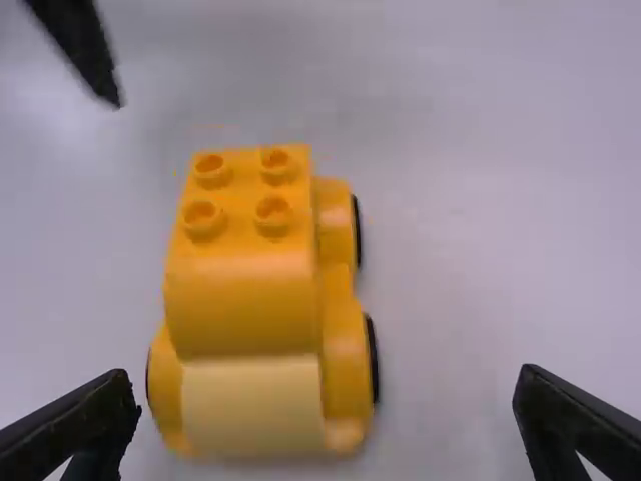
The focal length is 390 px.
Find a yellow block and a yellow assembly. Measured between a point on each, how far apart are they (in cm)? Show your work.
Yellow block: at (245, 406), depth ≈ 9.0 cm
Yellow assembly: at (263, 363), depth ≈ 9.2 cm
Offset across the image ≈ 1.0 cm
Depth offset = 9.2 - 9.0 = 0.2 cm
Distance = √(offset across the image² + depth offset²) = √(1.0² + 0.2²) = 1.0 cm
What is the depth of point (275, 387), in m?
0.090
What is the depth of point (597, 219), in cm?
15.8
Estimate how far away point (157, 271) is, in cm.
15.6
